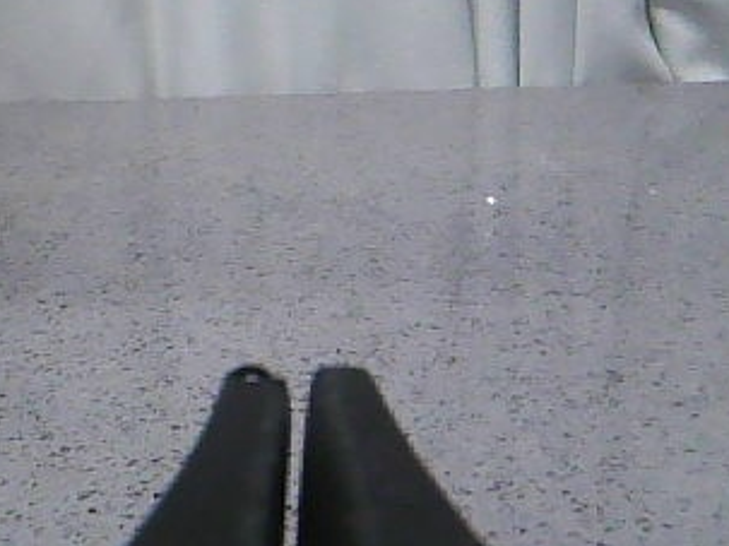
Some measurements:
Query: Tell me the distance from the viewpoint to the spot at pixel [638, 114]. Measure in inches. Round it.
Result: 26 in.
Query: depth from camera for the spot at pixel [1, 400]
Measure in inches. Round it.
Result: 15 in.
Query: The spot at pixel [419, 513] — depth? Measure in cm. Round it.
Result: 8 cm.
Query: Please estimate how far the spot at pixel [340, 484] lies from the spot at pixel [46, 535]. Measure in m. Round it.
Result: 0.24 m.
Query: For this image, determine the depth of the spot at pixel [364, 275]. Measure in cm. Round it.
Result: 46 cm.
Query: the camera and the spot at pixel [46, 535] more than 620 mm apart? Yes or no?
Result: No.
